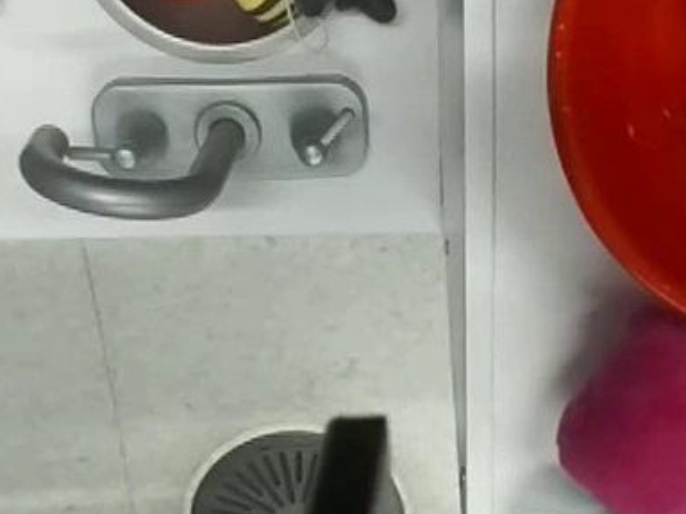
What's the distance from my viewpoint to pixel [138, 172]?
77.2 centimeters
Looking at this photo, would you say pixel [133, 24] is nearer to the camera than pixel [2, 347]?
Yep
in the picture how much farther away pixel [133, 88] is than pixel [577, 61]
44.2 centimeters
What depth does the camera see pixel [510, 482] at?
43.0 centimeters
how about pixel [533, 407], is it farther than 55 centimeters from the camera
Nope
Kindly provide the distance between pixel [510, 482] and pixel [2, 347].
100.6 centimeters
I'd like to know the distance between pixel [577, 61] and pixel [133, 88].
47.9 centimeters
